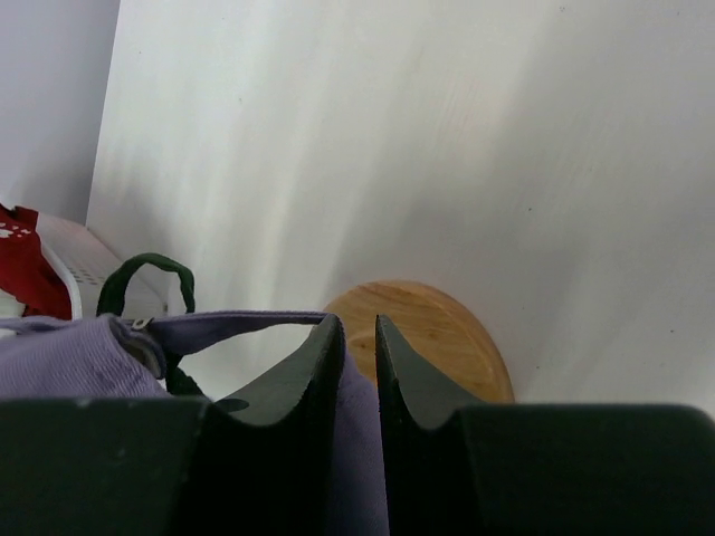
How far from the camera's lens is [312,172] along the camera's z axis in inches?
13.52

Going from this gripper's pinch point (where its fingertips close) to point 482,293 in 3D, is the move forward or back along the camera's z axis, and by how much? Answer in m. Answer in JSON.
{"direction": "forward", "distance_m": 0.107}

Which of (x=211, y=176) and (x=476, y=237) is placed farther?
(x=211, y=176)

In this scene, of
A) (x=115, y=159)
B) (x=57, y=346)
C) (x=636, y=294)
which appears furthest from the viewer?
(x=115, y=159)

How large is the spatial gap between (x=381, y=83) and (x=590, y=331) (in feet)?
0.67

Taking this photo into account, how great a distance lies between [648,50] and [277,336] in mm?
311

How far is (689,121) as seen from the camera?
7.58 inches

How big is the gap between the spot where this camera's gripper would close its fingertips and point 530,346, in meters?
0.13

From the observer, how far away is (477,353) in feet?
0.79

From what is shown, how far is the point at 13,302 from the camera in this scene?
1.446 feet

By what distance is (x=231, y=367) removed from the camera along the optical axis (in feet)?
1.37

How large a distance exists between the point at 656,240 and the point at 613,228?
19mm

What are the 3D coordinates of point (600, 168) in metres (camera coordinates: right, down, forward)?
(0.118, -0.051, 0.216)

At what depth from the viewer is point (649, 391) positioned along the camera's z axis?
0.20 meters

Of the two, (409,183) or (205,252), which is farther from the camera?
(205,252)

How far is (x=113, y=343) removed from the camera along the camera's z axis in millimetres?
141

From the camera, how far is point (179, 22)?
1.528 ft

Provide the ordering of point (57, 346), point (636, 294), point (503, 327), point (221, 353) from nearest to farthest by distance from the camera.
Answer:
point (57, 346)
point (636, 294)
point (503, 327)
point (221, 353)

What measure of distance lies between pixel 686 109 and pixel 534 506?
0.23m

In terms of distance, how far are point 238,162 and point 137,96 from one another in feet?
0.77

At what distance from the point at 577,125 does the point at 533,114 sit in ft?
0.08

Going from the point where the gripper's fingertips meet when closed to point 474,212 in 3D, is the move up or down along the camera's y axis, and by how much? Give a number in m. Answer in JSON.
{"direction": "up", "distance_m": 0.051}

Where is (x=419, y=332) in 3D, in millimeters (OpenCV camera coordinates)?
(33, 36, 256)

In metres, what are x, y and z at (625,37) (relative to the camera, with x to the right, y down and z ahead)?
(0.126, -0.112, 0.208)

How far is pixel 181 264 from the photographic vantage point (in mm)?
472

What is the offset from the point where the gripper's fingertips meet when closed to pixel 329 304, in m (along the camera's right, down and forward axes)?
(-0.022, 0.006, 0.155)

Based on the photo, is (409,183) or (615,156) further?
(409,183)
